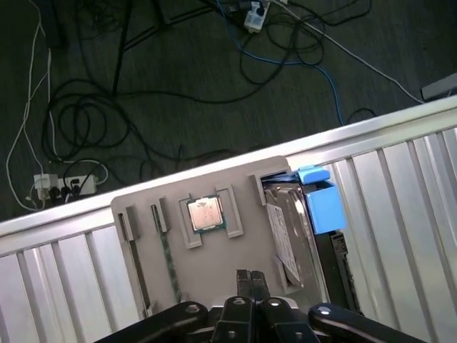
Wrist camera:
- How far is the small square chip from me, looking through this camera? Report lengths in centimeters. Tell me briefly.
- 30.7 centimetres.
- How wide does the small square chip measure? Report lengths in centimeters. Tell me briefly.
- Best guess: 3.4 centimetres.
